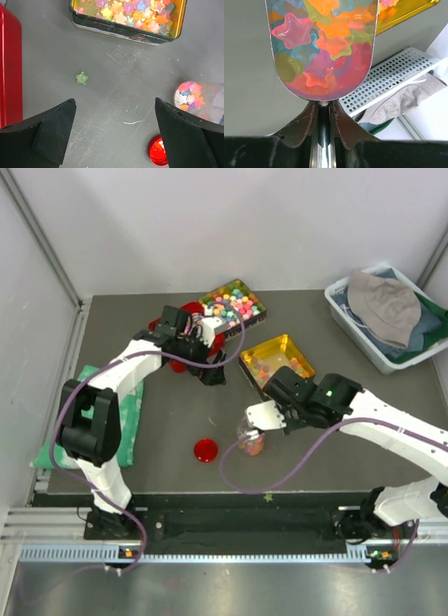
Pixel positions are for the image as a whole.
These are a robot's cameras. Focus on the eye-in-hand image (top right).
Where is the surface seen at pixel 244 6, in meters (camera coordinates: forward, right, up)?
(0.238, -0.119, 0.101)

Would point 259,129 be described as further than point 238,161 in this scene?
Yes

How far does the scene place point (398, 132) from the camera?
750 mm

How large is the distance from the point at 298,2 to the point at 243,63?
0.249 m

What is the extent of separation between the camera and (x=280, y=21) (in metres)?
0.101

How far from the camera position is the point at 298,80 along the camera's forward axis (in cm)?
11.2

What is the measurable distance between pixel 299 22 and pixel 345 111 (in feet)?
1.230

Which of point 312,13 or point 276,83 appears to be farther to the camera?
point 276,83

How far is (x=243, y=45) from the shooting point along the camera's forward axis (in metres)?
0.281

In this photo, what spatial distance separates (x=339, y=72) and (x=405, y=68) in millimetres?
426

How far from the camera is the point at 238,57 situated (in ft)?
0.969

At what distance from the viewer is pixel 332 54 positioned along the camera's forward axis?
11.0cm

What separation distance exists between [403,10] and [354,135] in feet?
1.141

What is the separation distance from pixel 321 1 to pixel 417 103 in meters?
0.584

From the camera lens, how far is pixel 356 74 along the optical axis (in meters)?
0.119

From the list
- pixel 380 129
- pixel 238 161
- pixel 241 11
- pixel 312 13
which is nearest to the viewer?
pixel 238 161

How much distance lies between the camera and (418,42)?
0.573 metres

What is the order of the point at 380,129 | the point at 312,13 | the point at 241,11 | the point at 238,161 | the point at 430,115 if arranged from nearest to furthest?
the point at 238,161 < the point at 312,13 < the point at 241,11 < the point at 380,129 < the point at 430,115

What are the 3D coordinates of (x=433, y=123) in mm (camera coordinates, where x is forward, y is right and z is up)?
(696, 350, -140)

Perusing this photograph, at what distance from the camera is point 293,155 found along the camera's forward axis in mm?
39

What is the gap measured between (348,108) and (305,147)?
42.8cm

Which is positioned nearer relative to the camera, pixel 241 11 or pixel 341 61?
pixel 341 61

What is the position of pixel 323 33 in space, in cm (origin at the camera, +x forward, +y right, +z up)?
(10.4, -0.7, 2.8)
